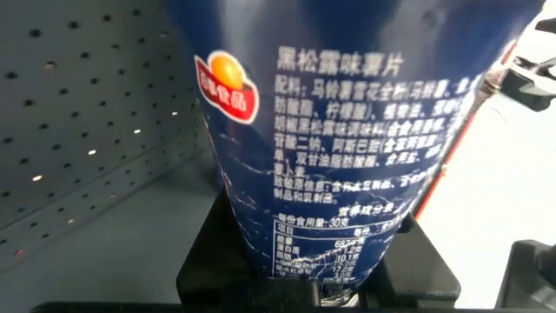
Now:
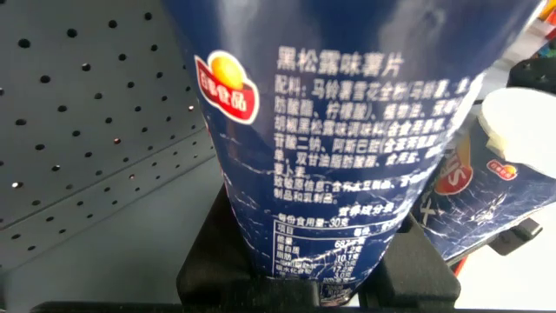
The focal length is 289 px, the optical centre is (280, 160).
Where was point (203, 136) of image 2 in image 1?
[189, 136]
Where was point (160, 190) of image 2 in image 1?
[152, 186]
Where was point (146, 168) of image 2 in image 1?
[140, 164]
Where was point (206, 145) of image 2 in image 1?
[190, 145]
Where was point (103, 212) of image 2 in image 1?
[102, 206]
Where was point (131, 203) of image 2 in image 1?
[126, 197]
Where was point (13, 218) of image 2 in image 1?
out of view
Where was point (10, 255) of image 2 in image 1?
out of view
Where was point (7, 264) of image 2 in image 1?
out of view
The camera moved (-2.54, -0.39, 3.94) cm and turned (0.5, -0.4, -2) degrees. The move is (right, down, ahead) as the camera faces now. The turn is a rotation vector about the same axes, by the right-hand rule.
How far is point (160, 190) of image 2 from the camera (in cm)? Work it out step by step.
In image 1: (152, 186)
Lens distortion: small
Without the rotation = (152, 186) rotated by (-0.5, 0.4, 2) degrees = (153, 184)
Disparity in x = 153 - 160 = -7 px, too small to triangulate
Estimated depth: about 32.5 cm
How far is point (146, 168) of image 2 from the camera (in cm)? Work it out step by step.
In image 1: (140, 164)
Lens distortion: small
Without the rotation = (140, 164) rotated by (-0.5, 0.4, 2) degrees = (142, 162)
Disparity in y = 162 - 168 = -6 px, too small to triangulate
Estimated depth: about 29.4 cm
